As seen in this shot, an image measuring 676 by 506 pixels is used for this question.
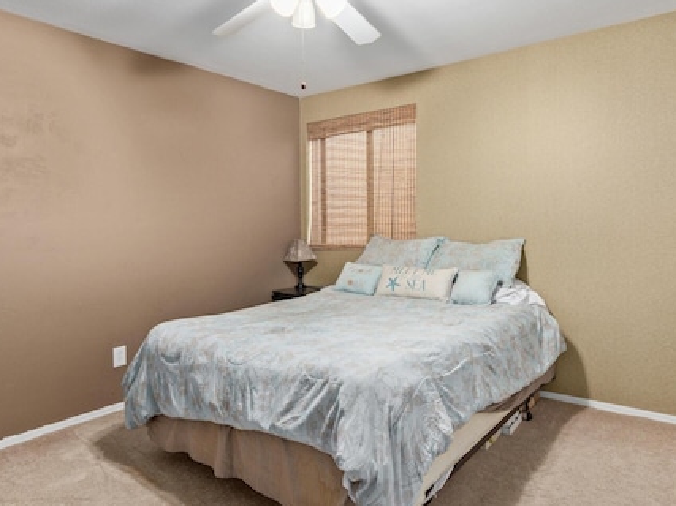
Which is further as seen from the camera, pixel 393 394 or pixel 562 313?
pixel 562 313

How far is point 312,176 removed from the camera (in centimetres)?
463

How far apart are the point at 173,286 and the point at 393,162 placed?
206 cm

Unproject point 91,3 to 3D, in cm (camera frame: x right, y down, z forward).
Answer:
(-138, -140, 259)

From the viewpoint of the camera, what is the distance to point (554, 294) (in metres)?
3.30

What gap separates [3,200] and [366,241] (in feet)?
8.78

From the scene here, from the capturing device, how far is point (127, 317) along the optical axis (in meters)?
3.36

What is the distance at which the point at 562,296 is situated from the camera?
3273 millimetres

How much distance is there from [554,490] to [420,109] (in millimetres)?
2810

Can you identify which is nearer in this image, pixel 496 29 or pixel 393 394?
pixel 393 394

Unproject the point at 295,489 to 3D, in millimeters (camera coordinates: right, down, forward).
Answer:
(-160, 894, 1883)

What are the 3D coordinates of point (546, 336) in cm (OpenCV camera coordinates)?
(129, 50, 296)

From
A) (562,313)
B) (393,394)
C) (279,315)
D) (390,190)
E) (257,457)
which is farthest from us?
(390,190)

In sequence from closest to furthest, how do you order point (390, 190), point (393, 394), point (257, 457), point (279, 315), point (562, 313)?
point (393, 394) → point (257, 457) → point (279, 315) → point (562, 313) → point (390, 190)

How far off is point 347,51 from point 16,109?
213 cm

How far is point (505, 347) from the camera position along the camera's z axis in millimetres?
2484

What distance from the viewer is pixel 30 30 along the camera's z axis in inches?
110

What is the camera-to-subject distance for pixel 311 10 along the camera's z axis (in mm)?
2144

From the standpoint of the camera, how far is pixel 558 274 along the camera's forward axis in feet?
10.8

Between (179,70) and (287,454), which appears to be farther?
(179,70)

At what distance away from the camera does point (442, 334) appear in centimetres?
227

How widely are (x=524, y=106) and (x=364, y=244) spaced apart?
1.75 m

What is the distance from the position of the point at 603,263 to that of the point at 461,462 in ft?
5.51
